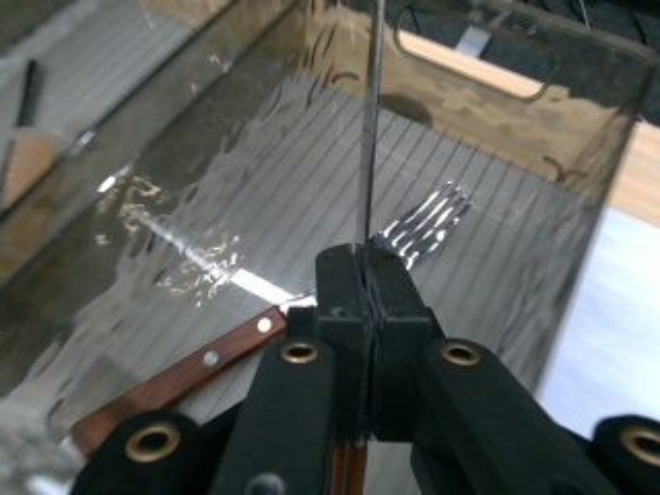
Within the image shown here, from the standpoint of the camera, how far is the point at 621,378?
20.9cm

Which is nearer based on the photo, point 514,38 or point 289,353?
point 289,353

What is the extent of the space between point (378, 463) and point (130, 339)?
0.123m

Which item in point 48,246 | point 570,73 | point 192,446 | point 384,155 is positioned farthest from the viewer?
point 384,155

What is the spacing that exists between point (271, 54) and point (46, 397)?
0.658 ft

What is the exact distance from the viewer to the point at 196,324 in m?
0.208

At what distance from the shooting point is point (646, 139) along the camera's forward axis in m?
0.293

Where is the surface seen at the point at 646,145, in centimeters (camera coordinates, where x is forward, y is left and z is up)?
(29.0, -19.9, 6.4)

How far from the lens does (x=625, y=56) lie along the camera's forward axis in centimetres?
19.8

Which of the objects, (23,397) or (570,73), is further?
(570,73)

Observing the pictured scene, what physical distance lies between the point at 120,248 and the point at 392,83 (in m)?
0.179

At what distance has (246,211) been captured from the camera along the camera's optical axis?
23.7 cm

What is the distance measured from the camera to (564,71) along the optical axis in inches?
8.53

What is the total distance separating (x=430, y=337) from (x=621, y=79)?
19.3cm

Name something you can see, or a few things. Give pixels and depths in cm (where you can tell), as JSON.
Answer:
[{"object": "fork", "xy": [430, 221], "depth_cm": 23.8}, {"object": "thin metal utensil", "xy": [370, 124]}, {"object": "wooden-handled knife", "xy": [17, 155], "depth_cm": 23.1}]

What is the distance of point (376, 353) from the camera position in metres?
0.079

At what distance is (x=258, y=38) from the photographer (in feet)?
0.739

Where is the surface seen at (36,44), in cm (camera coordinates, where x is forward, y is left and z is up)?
(27.9, 19.0, 13.2)
